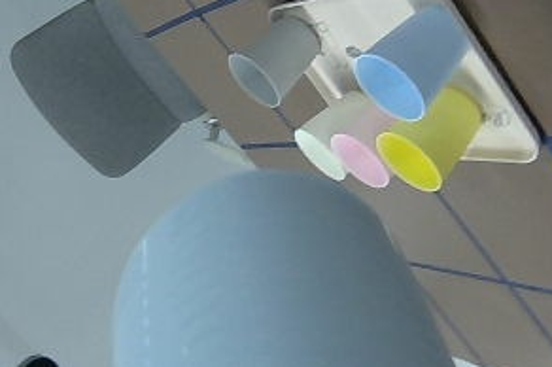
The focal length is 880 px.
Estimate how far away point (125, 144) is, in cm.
224.0
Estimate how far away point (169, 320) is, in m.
0.149
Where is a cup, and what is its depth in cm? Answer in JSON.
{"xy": [411, 65], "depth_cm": 74.3}
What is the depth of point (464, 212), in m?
1.044
